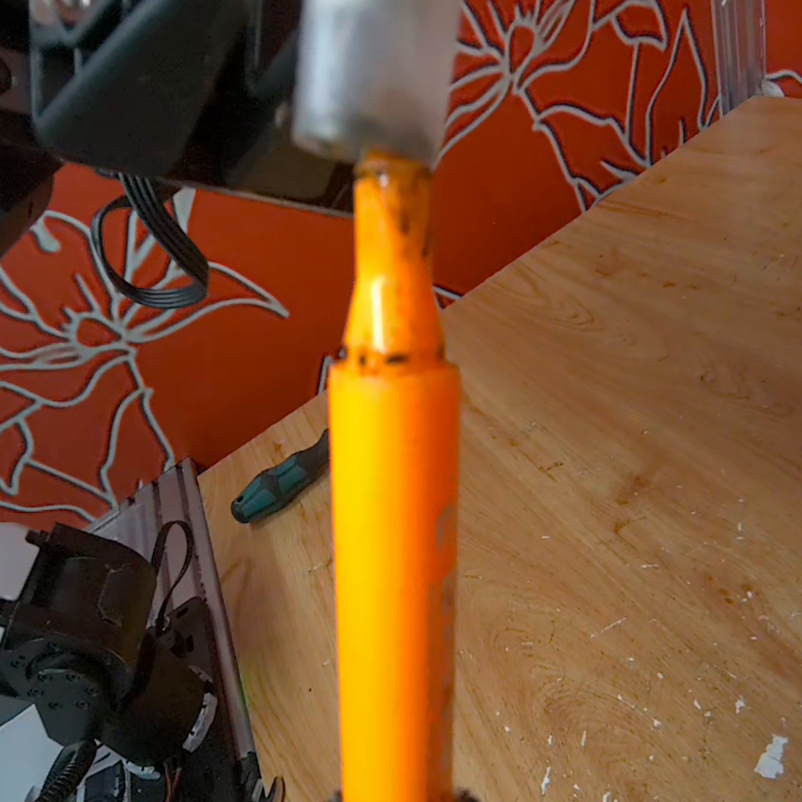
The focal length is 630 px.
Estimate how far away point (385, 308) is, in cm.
6.2
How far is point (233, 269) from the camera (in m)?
0.608
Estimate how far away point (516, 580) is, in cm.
39.1
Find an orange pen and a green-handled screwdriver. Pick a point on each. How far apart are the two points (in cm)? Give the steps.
Orange pen: at (397, 386), depth ≈ 6.1 cm
Green-handled screwdriver: at (273, 490), depth ≈ 52.4 cm
Offset across the image ≈ 10.6 cm
Depth offset = 52.4 - 6.1 = 46.3 cm
Total distance = √(offset across the image² + depth offset²) = √(10.6² + 46.3²) = 47.5 cm
